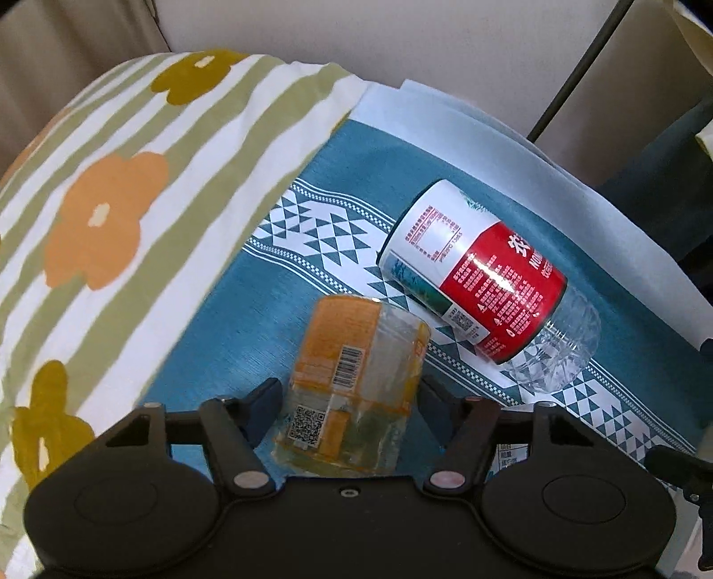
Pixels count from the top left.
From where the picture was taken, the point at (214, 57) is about 0.55 m away.
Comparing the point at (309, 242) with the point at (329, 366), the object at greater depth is the point at (309, 242).
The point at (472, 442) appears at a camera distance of 0.07 m.
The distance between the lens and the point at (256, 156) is 0.44 m.
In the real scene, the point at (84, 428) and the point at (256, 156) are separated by 0.46 m, point to point.
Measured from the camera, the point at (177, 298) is 0.39 m away.
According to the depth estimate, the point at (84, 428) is 0.32 m from the camera.
